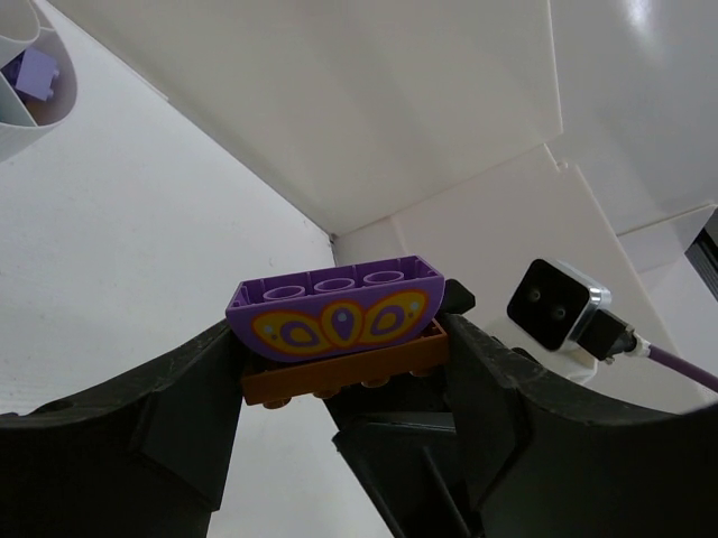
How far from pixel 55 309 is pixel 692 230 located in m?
1.902

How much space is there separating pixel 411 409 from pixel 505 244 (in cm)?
76.7

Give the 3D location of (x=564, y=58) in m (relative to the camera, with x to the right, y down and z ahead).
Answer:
(0.376, -0.402, 0.807)

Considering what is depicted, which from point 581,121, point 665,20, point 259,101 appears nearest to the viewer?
point 259,101

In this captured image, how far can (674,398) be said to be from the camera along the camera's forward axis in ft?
2.414

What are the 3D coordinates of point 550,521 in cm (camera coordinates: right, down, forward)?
(3.0, 3.9, 6.9)

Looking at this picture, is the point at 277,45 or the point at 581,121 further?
the point at 581,121

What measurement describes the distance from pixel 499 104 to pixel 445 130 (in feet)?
0.351

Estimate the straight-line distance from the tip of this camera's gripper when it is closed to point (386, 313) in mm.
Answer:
28

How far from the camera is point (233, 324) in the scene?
0.394 ft

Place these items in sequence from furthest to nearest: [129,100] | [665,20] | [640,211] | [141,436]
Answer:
[640,211]
[665,20]
[129,100]
[141,436]

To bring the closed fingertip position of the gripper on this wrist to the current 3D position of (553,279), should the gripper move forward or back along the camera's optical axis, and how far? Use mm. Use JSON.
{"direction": "forward", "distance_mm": 93}

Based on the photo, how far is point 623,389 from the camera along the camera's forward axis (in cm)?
76.6

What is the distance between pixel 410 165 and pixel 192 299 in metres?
0.565

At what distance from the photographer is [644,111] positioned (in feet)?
3.220

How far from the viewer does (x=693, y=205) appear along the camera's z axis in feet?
4.662

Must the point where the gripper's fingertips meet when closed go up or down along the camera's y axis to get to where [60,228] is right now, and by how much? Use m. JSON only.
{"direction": "up", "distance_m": 0.057}

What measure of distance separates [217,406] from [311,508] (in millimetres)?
515

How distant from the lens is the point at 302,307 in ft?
0.390

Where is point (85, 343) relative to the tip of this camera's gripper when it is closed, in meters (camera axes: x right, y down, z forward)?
(-0.223, 0.040, 0.210)

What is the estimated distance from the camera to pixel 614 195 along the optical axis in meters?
1.248

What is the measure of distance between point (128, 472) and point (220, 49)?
644 mm

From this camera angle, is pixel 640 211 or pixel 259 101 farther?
pixel 640 211

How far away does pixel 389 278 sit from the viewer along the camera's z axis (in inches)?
5.52

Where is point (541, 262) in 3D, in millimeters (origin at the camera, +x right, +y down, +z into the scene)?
(102, -7, 249)

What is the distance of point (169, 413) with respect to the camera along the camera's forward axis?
8.6 centimetres

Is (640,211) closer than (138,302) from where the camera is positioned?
No
